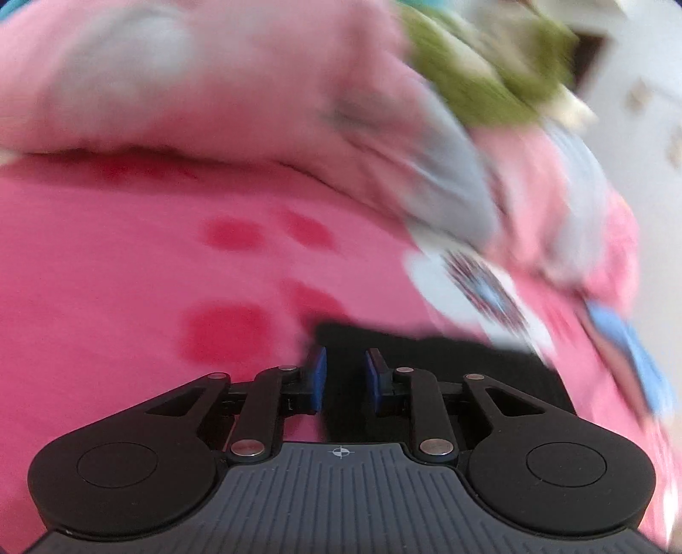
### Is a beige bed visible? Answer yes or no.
No

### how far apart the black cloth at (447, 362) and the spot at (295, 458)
14.3 cm

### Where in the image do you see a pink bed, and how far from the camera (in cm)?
(128, 276), 13.8 cm

